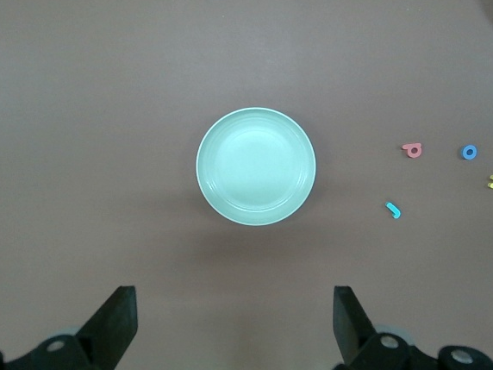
### Looking at the image, how far left or right of the fingertips is the green plate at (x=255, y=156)? Tell me briefly.
From here, 0.3 inches right.

### what's the forward distance to the green plate from the fingertips along the tool axis
Tell me briefly.
16.2 inches more.

### In the wrist cam view, is the green plate up or down from where the gripper points, and by how much? Tell me briefly.
Around 1.7 inches up, I think.

